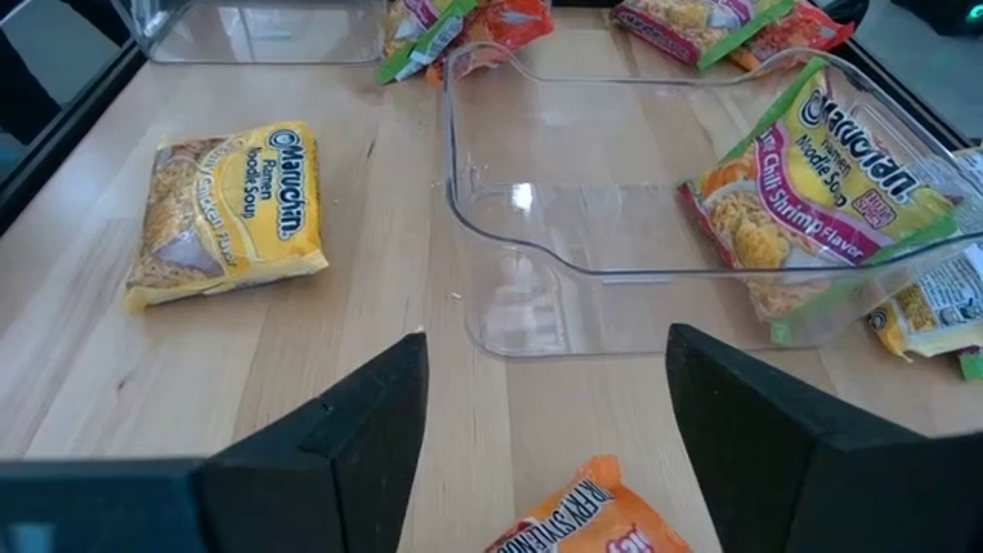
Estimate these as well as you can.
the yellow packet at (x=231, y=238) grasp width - 10 cm
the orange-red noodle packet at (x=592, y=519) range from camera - 20 cm
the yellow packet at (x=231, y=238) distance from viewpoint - 28 cm
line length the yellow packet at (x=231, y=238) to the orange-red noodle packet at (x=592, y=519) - 24 cm
